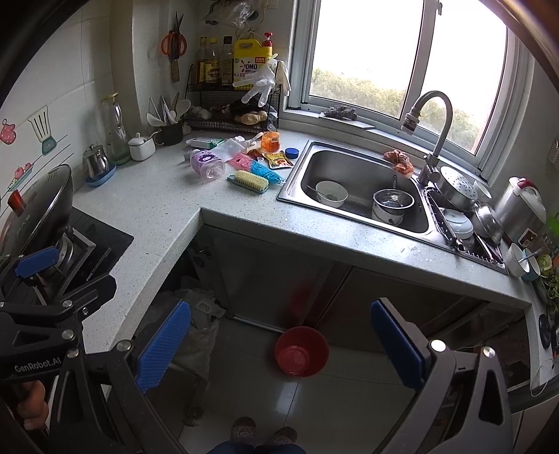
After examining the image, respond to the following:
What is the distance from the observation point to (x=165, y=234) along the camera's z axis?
1.265ft

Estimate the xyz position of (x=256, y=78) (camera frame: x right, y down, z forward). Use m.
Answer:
(-0.084, -0.518, 0.558)

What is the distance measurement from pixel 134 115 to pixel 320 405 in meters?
1.433

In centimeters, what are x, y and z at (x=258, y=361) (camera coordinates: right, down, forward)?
(-10.9, 59.4, 87.2)

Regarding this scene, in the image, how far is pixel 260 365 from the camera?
85.9 cm

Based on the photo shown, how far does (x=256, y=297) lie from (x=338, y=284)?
0.319 m

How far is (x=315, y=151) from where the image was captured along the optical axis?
0.693 metres

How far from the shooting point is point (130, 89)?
0.456m

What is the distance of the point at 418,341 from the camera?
2.63 inches

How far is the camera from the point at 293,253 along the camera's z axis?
47.2 centimetres

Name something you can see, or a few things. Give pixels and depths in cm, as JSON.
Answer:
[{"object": "orange container", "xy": [271, 142], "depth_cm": 60.8}, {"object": "scrubbing brush", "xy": [249, 182], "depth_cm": 48.0}, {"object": "sink", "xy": [353, 182], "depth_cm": 76.9}, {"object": "empty purple-labelled bottle", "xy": [206, 163], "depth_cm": 48.3}, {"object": "blue cap", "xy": [291, 152], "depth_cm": 61.0}, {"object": "red bin", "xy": [301, 351], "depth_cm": 88.6}]

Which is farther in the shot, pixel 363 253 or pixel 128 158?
pixel 128 158

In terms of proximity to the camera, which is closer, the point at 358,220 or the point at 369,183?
the point at 358,220

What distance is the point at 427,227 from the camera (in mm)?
487

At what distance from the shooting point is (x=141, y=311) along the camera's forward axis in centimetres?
30.4

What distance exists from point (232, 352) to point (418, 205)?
98.6 cm

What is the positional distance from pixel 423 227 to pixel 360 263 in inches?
10.70

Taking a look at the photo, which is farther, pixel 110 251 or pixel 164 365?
pixel 110 251
